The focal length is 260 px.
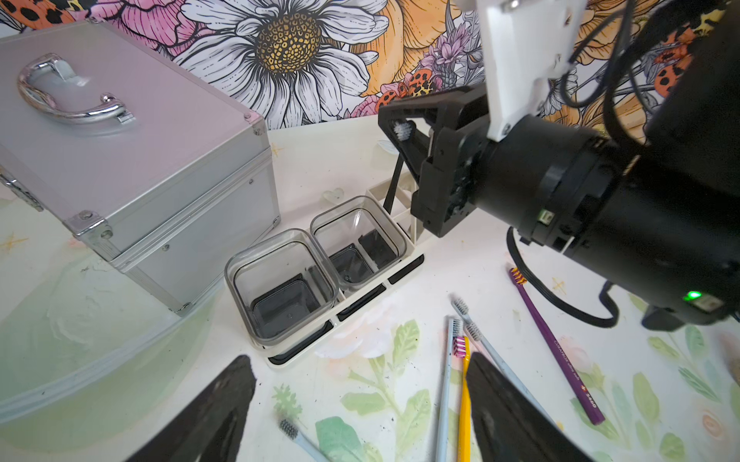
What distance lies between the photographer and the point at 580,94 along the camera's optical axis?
57.1 cm

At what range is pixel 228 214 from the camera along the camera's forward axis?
26.8 centimetres

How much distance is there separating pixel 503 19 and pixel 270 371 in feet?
1.044

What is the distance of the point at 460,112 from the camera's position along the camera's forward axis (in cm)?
14.9

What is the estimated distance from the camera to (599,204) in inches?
4.64

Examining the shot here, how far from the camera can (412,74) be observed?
1.781 feet

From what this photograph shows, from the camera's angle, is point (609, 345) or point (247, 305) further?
point (609, 345)

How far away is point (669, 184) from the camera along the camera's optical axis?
10.5 cm

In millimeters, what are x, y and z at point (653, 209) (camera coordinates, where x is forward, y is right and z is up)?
(106, 119, 5)

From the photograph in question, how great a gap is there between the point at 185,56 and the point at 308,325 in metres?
0.381

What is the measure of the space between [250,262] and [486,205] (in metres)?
0.191

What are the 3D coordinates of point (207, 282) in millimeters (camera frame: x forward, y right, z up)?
(292, -174, -62)

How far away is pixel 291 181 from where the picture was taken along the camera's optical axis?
41.7cm

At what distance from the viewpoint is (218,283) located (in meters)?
0.311

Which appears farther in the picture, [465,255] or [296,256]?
[465,255]

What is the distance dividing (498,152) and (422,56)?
1.543ft
